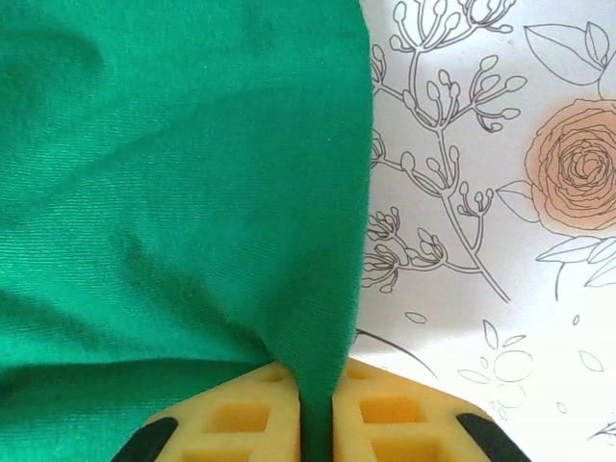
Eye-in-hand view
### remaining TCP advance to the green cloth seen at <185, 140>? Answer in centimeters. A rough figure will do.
4

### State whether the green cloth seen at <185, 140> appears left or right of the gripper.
left

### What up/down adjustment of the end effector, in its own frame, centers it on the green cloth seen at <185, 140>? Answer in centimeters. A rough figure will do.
up by 5

